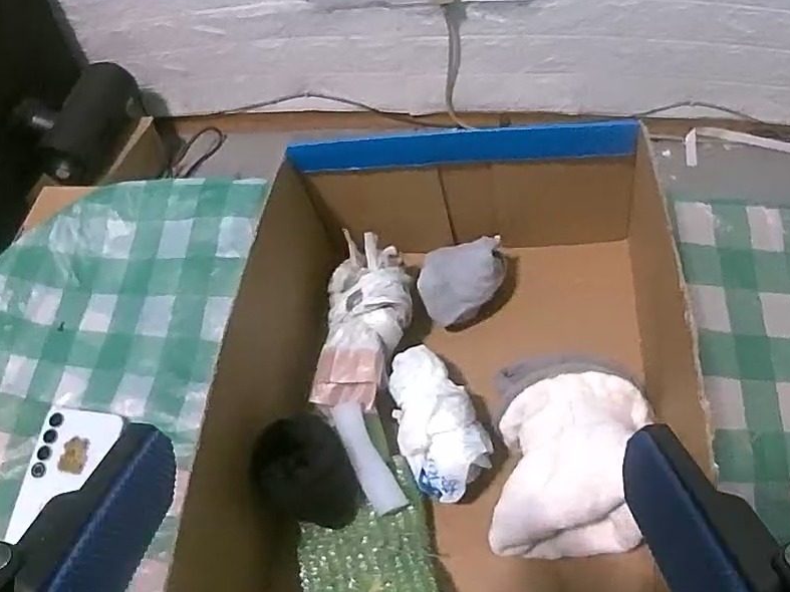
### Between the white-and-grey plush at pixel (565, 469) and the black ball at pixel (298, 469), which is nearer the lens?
The white-and-grey plush

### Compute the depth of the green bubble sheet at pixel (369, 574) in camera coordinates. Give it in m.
Around 0.291 m

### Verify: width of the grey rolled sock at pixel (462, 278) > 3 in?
No

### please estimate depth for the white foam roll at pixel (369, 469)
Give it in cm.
Around 32.3 cm

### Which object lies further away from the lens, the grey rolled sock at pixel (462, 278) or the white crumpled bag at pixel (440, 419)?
The grey rolled sock

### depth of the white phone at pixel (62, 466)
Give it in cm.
Around 38.1 cm

